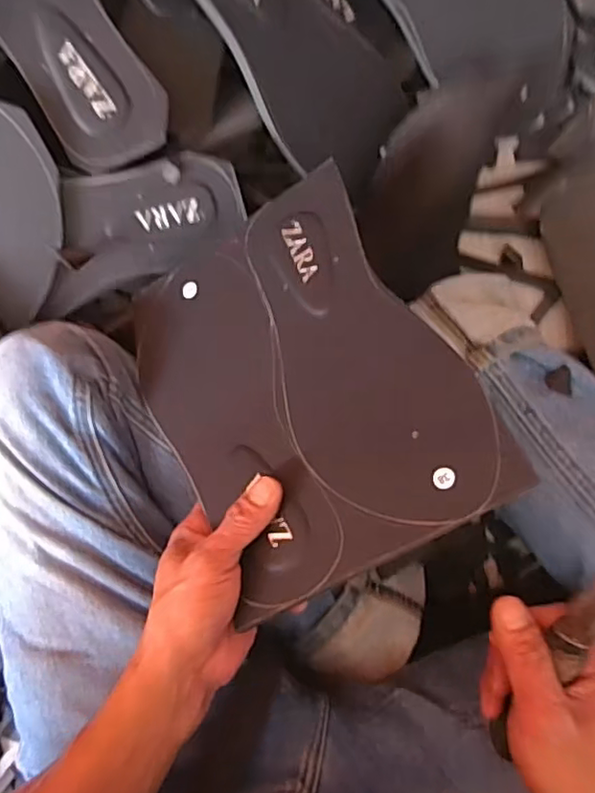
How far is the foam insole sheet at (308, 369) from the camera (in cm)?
36.5
